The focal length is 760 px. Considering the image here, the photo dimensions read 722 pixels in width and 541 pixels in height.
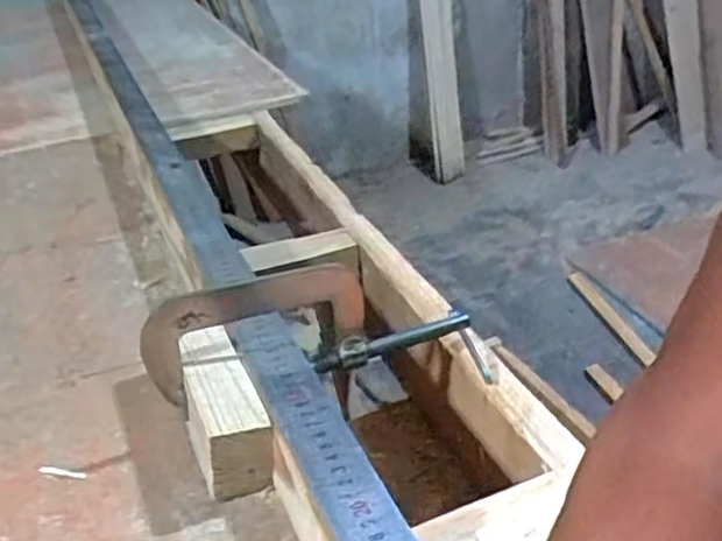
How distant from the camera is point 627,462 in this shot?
0.24 metres

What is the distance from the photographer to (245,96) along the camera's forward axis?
114.7 cm

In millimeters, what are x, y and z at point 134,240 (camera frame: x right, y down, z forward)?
(-230, -30, 769)

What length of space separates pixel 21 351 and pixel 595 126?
221.5cm

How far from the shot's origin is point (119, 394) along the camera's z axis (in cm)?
55.5

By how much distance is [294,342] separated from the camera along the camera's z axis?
51.5cm

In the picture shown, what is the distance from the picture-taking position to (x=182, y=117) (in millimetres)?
1146

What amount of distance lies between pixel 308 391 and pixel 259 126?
702 millimetres

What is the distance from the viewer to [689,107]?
2.63 metres

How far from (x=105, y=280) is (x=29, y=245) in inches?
5.68

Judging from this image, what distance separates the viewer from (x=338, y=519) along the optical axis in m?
0.38

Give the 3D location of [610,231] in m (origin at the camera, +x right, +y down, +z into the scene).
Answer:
(0.720, -0.113, 2.189)

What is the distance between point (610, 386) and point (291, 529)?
56.19 inches

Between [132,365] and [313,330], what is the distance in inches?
6.08

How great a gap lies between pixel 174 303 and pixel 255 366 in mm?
66

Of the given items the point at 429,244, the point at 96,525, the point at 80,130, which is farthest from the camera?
the point at 429,244

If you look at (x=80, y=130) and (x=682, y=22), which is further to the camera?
(x=682, y=22)

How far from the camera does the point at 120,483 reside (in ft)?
1.57

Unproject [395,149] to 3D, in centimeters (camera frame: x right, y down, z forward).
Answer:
(12.8, -45.0, 283.4)

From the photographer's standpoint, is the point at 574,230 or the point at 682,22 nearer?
the point at 574,230

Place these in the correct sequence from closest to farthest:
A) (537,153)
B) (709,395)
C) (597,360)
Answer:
(709,395) → (597,360) → (537,153)

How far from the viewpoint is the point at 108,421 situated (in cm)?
53.4

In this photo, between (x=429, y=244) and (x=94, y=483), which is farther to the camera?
(x=429, y=244)
